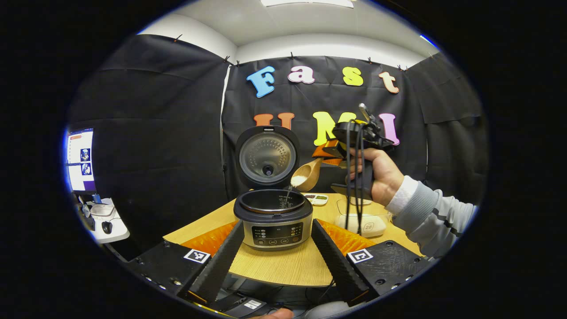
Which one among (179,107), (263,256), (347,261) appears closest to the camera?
(347,261)

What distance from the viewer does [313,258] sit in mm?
267

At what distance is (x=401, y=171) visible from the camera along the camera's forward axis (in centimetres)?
76.3

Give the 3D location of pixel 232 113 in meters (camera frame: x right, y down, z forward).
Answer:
(-0.414, -0.445, 1.045)

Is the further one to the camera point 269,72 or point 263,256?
point 269,72

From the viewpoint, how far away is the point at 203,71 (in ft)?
2.651

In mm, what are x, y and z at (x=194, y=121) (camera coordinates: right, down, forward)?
(-649, -332, 852)

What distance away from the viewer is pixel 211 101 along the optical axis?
3.106ft

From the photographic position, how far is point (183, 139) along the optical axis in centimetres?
80.1

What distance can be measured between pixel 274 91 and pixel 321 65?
49.6 centimetres

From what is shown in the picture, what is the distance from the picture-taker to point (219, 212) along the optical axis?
54.2 centimetres

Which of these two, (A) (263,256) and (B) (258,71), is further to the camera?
(B) (258,71)

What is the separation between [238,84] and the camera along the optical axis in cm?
105.6

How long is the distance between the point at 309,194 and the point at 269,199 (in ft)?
1.385

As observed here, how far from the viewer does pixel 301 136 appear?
971 millimetres

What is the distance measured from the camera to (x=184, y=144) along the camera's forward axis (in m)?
0.814

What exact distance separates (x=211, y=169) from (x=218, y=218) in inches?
24.53

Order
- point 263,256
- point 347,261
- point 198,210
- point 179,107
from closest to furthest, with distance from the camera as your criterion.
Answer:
point 347,261 < point 263,256 < point 179,107 < point 198,210

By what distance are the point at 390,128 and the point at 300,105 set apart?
0.713m

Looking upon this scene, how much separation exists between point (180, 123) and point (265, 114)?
2.100ft

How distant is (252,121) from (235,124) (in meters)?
0.139

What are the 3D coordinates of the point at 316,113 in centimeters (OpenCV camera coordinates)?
(23.8, -38.8, 94.8)

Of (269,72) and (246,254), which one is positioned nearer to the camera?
(246,254)
